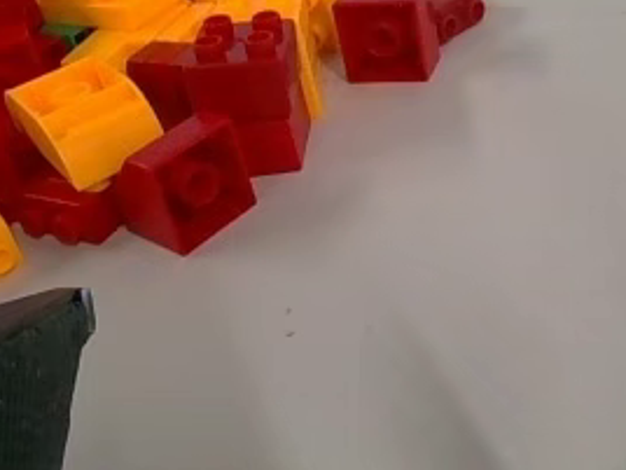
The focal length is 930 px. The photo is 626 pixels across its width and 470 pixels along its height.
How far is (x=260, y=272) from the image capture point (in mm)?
253

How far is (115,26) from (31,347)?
262 mm

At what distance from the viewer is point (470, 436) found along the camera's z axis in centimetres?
19.0

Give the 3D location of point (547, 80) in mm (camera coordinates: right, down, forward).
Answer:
(78, -51, 302)

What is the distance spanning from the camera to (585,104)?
0.29 meters

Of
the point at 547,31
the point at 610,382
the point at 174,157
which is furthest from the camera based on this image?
the point at 547,31

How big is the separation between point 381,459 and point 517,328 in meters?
0.05

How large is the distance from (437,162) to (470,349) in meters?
0.08

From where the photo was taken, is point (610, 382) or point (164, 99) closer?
point (610, 382)

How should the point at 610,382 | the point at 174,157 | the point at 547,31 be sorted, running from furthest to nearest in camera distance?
the point at 547,31, the point at 174,157, the point at 610,382

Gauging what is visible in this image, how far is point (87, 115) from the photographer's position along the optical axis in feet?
0.90

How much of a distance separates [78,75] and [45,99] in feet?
0.04

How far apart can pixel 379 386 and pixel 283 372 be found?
25 mm

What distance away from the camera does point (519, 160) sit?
0.27 meters

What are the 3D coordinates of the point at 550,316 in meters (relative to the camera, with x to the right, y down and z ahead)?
(0.055, 0.019, 0.212)

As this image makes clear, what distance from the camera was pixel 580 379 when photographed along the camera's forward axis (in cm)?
19.4

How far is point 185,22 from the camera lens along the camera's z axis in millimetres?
326

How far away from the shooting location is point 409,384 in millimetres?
206

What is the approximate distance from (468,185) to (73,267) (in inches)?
4.64

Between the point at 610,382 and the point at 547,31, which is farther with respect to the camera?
the point at 547,31

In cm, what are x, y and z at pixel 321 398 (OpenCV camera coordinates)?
(0.2, 3.7, 20.9)

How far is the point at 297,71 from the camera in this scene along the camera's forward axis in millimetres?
293

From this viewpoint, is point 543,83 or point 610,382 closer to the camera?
point 610,382
